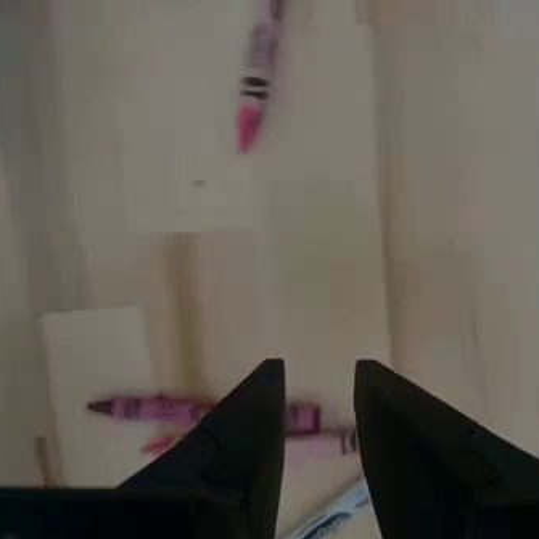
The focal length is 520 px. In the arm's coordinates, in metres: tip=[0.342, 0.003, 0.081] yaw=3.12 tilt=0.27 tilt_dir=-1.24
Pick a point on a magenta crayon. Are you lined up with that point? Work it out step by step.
Magenta crayon: at (166, 412)
Spot straight below the gripper: (332, 323)
Offset right in the picture ≈ -0.063 m
Offset up in the picture ≈ -0.035 m
Picture right, in the arm's axes = (cos(yaw), sin(yaw)) = (cos(3.12), sin(3.12)) = (-1.000, 0.022)
Picture up, in the arm's axes = (-sin(yaw), cos(yaw)) = (-0.022, -1.000)
Move = offset right × picture right + offset up × picture up = -0.063 × (-1.000, 0.022) + (-0.035) × (-0.022, -1.000) = (0.064, 0.034) m
Goal = tip + move = (0.342, 0.003) + (0.064, 0.034) = (0.406, 0.037) m
Distance to move = √(0.064² + 0.034²) = 0.072 m
Lined up (within 0.02 m)? 0.072 ≥ 0.02, so no
